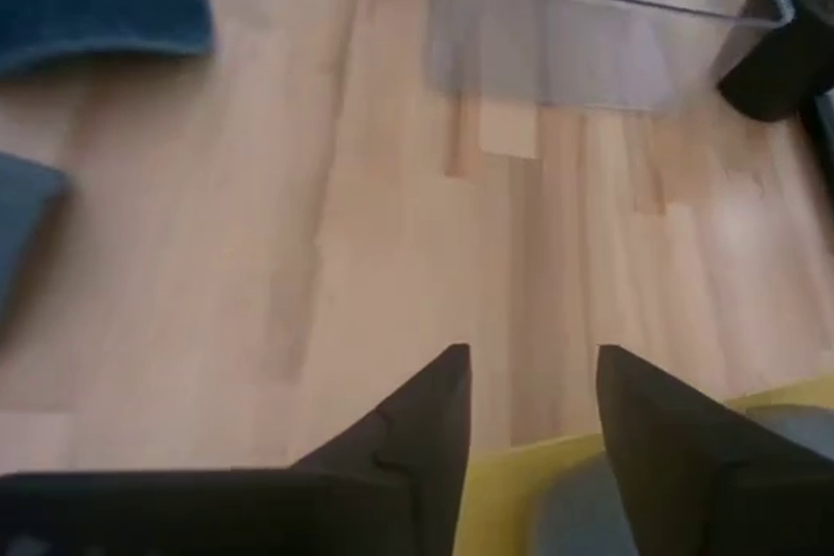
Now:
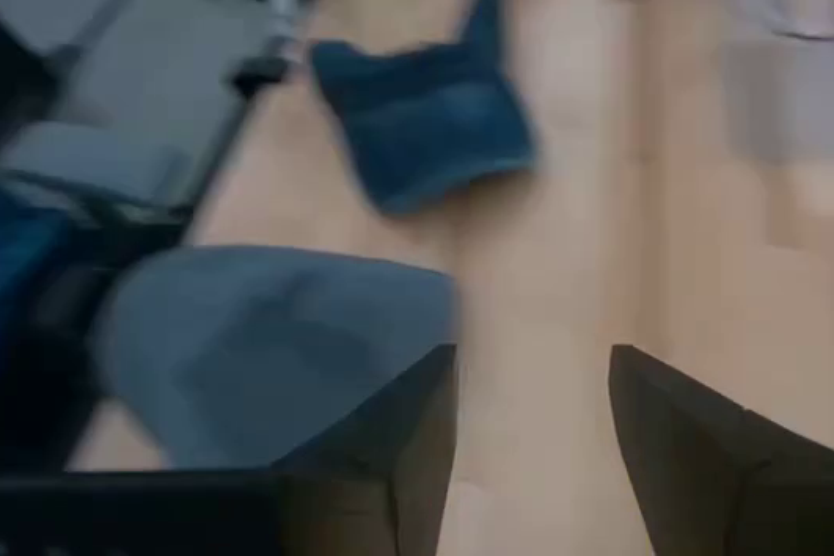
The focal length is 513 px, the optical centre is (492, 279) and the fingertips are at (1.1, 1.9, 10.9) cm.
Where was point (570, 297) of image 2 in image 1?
[222, 206]
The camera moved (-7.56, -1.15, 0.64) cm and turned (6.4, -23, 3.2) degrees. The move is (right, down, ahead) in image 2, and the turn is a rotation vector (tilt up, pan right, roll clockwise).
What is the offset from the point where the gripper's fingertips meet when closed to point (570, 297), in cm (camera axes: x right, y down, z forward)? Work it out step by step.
Match in image 1: (222, 206)
Lens distortion: small
Corrected for the turn = (222, 206) rotated by (-6.4, 23, -3.2) degrees = (449, 277)
Shift in x = 449 − 570 = -121 px
Pixels from centre = 449 − 492 = -43 px
Depth = (focal length × move right − pixels from centre × move ahead) / shift = (513 × (-7.56) − (-43) × 0.64) / (-121) = (-3878.28 − (-27.52)) / (-121) = -3850.76 / (-121) = 31.8 cm
Right of the camera = (x − centre x) × depth / focal length = (570 − 492) × 31.8 / 513 = 4.8 cm
Down from the camera = (y − centre y) × depth / focal length = (297 − 279) × 31.8 / 513 = 1.1 cm
Offset = (right, down, depth) − fingertips = (4.8, 1.1, 31.8) − (1.1, 1.9, 10.9) = (3.7, -0.8, 20.9) cm
Between the fingers? no
